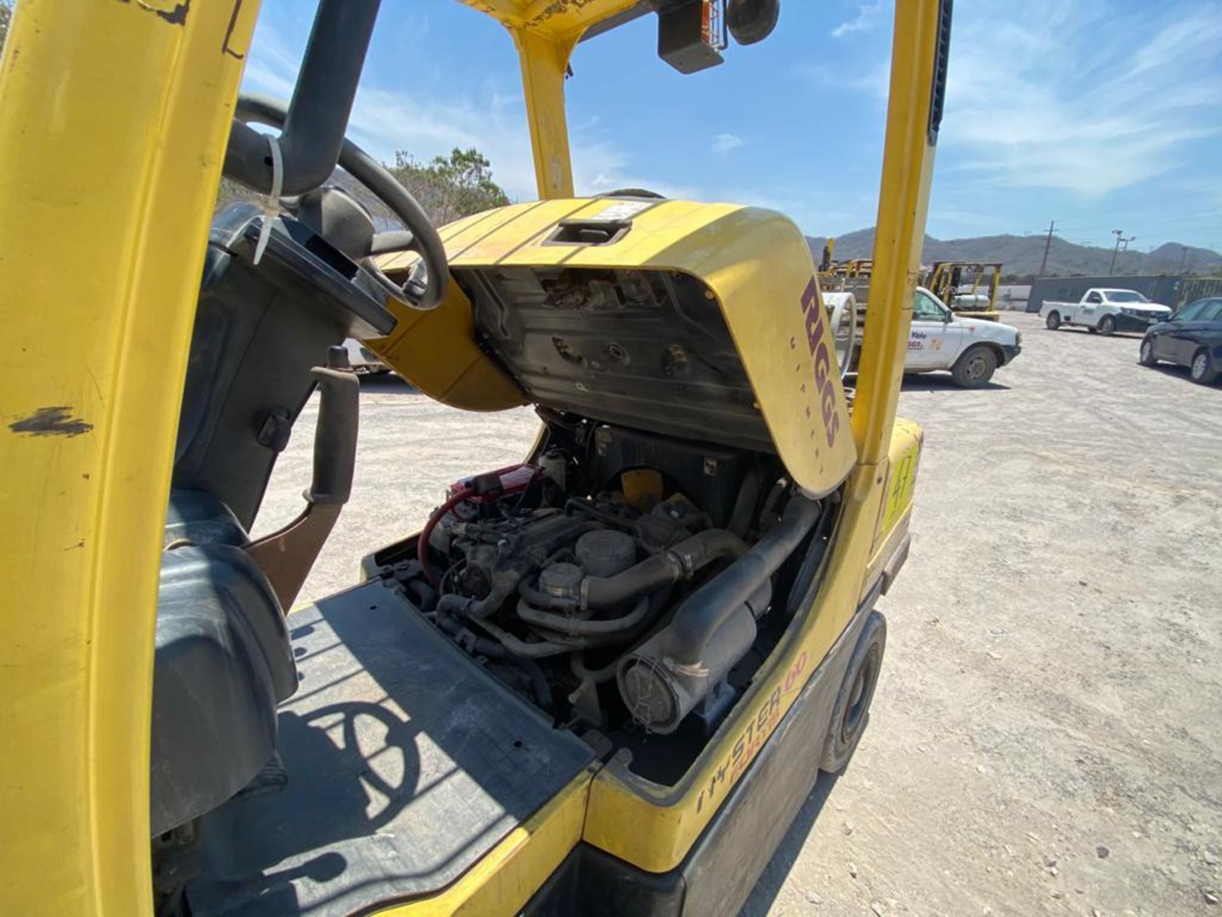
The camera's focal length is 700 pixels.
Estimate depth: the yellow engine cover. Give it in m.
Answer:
1.43 meters.
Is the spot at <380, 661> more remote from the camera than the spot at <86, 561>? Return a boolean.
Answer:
True
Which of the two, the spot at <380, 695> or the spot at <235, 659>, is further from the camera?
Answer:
The spot at <380, 695>.
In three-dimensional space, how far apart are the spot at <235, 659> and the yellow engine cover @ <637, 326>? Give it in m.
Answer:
0.93 meters.
